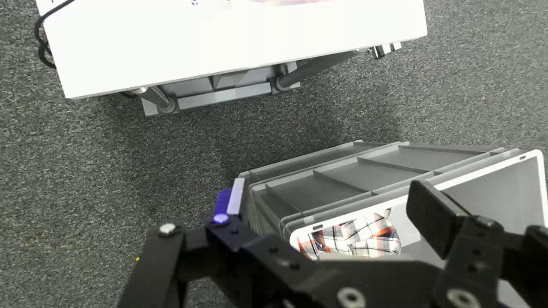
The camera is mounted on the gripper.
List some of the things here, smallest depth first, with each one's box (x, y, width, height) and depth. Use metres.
- gray plastic crate: [276, 148, 248, 92]; 0.543 m
- gray plastic crate: [250, 144, 252, 89]; 0.786 m
- plaid cloth: [298, 209, 103, 51]; 0.850 m
- gray plastic crate: [239, 140, 169, 91]; 1.181 m

